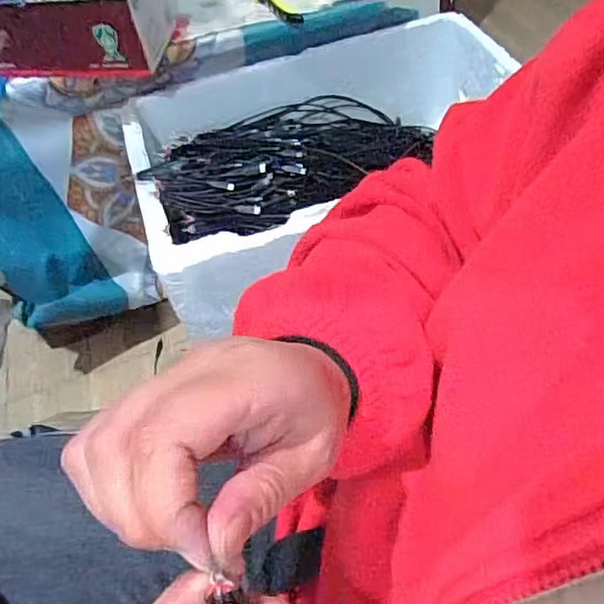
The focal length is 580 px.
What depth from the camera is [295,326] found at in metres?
0.28

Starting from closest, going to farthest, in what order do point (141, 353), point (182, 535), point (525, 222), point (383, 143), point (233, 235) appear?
point (182, 535) → point (525, 222) → point (233, 235) → point (383, 143) → point (141, 353)

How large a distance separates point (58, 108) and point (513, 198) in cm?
66.8

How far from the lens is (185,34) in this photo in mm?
721

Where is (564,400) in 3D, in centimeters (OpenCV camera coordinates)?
(9.3, 3.4, 20.0)

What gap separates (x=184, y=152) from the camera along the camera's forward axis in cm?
69.1

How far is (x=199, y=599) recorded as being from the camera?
19.1cm

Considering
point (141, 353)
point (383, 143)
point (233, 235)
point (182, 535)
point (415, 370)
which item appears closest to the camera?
point (182, 535)

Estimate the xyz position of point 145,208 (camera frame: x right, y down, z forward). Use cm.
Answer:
(-17.6, -10.8, 67.5)

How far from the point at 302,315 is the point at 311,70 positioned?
62.9cm

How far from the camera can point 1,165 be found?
0.78 metres

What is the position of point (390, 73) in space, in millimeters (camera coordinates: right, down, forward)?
(133, -342, 843)

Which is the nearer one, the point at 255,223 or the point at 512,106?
the point at 512,106

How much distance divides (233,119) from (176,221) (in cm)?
24.7

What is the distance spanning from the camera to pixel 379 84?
85.1 centimetres

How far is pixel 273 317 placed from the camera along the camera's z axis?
0.965 feet

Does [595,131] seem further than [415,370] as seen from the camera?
No

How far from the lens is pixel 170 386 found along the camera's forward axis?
201 mm

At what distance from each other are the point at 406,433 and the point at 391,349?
1.70 inches

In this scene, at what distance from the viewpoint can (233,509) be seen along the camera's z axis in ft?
0.63

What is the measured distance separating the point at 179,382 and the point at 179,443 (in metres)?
0.03

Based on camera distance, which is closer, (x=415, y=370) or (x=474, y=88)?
(x=415, y=370)

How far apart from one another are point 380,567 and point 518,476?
13.6 cm
